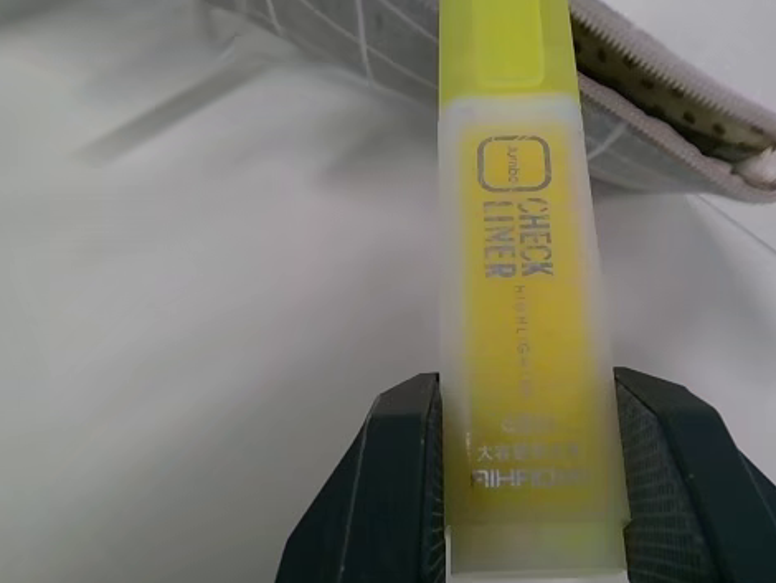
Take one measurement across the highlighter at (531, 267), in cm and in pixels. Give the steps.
True size: about 2.2 cm
Endpoints: (450, 274), (598, 263)
Size in pixels = sqrt((598 - 450)^2 + (274 - 263)^2) = 148 px
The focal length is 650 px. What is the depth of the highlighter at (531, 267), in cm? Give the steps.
Depth = focal length * true size / size in pixels = 650 * 2.2 / 148 = 9.7 cm
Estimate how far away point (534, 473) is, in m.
0.083
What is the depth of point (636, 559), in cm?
7.8
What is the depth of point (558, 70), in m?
0.113
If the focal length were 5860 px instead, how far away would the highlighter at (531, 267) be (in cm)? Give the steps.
Depth = focal length * true size / size in pixels = 5860 * 2.2 / 148 = 87.1 cm
